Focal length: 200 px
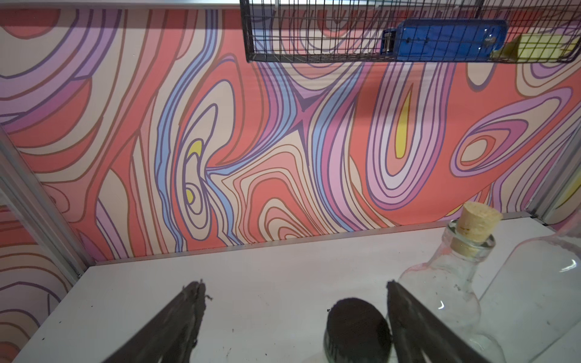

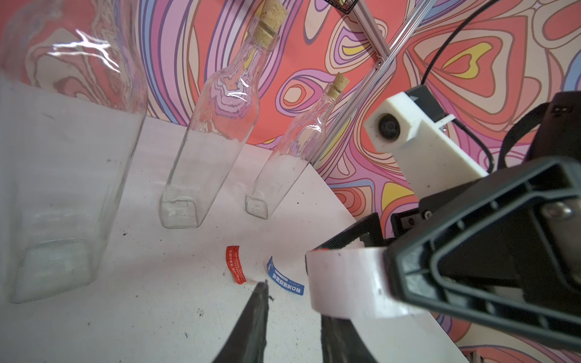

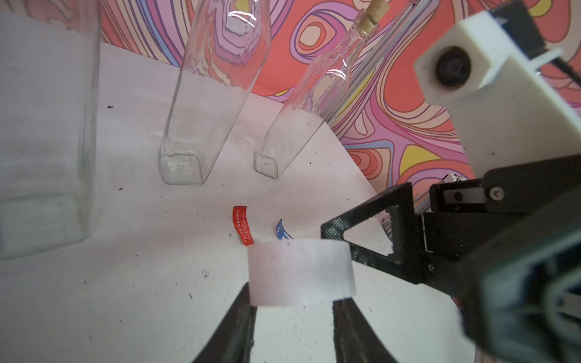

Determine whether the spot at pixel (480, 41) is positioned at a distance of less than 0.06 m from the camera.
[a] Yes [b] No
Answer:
[b] No
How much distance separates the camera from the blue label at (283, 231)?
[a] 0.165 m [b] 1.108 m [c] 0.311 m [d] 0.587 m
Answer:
[c] 0.311 m
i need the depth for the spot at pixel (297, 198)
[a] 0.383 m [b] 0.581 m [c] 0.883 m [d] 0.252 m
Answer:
[a] 0.383 m
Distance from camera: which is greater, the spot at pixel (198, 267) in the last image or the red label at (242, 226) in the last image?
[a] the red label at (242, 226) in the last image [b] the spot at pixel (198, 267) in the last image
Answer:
[a] the red label at (242, 226) in the last image
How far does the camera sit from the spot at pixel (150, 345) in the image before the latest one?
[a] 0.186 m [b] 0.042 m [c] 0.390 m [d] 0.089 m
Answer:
[a] 0.186 m
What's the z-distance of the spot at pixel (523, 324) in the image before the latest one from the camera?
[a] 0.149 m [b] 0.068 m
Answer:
[b] 0.068 m
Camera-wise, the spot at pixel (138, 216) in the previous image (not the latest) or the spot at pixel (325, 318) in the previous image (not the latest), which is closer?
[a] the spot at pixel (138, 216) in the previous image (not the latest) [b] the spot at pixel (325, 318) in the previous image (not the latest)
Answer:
[b] the spot at pixel (325, 318) in the previous image (not the latest)
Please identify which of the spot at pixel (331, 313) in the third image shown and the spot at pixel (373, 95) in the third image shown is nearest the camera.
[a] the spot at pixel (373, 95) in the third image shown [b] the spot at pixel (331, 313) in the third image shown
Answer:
[b] the spot at pixel (331, 313) in the third image shown
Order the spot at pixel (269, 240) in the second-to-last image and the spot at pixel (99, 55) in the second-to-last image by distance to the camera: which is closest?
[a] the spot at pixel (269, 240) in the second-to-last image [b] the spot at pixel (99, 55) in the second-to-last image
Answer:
[b] the spot at pixel (99, 55) in the second-to-last image
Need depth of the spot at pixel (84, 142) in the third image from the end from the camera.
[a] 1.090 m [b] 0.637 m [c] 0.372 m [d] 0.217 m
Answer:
[c] 0.372 m
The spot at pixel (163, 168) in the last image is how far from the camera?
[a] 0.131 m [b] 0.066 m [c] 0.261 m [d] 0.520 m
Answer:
[c] 0.261 m
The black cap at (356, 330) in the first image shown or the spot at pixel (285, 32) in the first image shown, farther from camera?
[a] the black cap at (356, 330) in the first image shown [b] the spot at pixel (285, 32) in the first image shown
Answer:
[b] the spot at pixel (285, 32) in the first image shown
